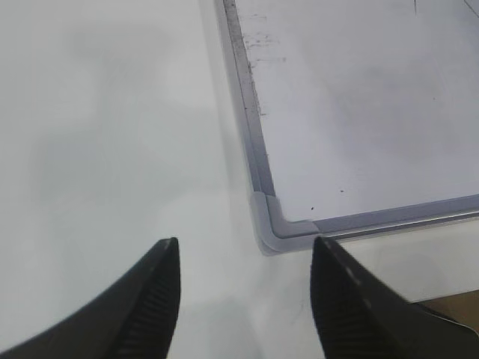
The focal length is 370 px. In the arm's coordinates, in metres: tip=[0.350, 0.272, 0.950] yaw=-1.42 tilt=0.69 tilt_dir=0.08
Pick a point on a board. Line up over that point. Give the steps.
Board: pixel (258, 45)
Going straight down, the gripper lands at: (231, 283)
Gap right in the picture ≈ 0.020 m
Gap up in the picture ≈ 0.199 m
Picture right, in the arm's axes = (cos(yaw), sin(yaw)) = (cos(-1.42), sin(-1.42)) = (0.150, -0.989)
Picture up, in the arm's axes = (-sin(yaw), cos(yaw)) = (0.989, 0.150)
Move = gap right × picture right + gap up × picture up = 0.020 × (0.150, -0.989) + 0.199 × (0.989, 0.150) = (0.200, 0.010) m
New position = tip + move = (0.350, 0.272) + (0.200, 0.010) = (0.550, 0.282) m
Length of the move = √(0.200² + 0.010²) = 0.200 m
Lined up to begin with (within 0.02 m)? 0.200 ≥ 0.02, so no
